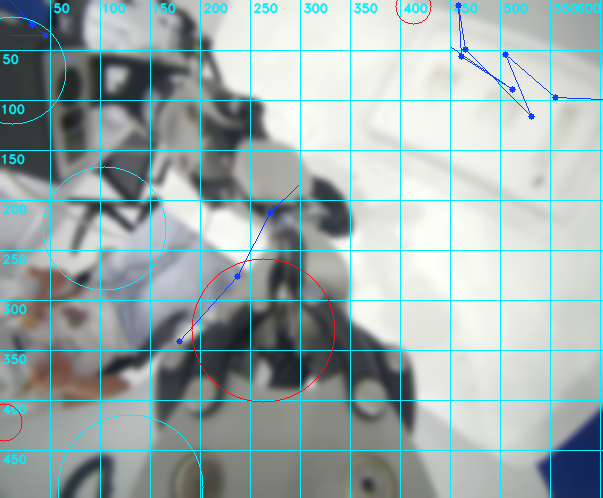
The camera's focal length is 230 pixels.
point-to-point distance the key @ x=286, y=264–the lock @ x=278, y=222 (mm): 34
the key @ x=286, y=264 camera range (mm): 115
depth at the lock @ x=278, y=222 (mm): 139
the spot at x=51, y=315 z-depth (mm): 617
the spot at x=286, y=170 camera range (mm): 144
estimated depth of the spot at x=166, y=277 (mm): 727
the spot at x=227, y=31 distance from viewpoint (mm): 500
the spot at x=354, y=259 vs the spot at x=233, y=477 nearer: spot at x=233, y=477
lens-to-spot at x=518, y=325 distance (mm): 327
